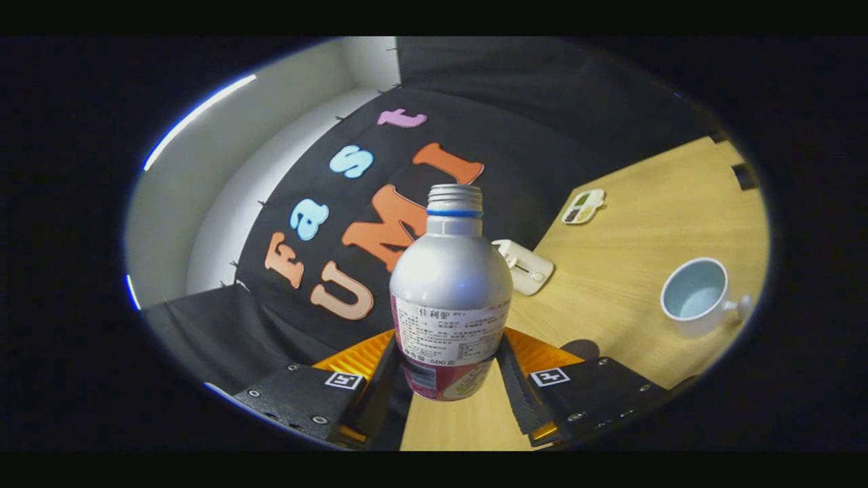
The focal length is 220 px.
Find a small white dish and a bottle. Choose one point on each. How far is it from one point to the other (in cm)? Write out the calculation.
Small white dish: pixel (583, 206), depth ≈ 50.5 cm
Bottle: pixel (451, 298), depth ≈ 9.2 cm
Difference in the image plane ≈ 42.5 cm
Depth difference = 50.5 - 9.2 = 41.3 cm
Straight-line distance = sqrt(difference in the image plane^2 + depth difference^2) = sqrt(42.5^2 + 41.3^2) = 59.3 cm
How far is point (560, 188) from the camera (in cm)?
75.9
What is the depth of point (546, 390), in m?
0.061
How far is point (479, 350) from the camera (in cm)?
10.5
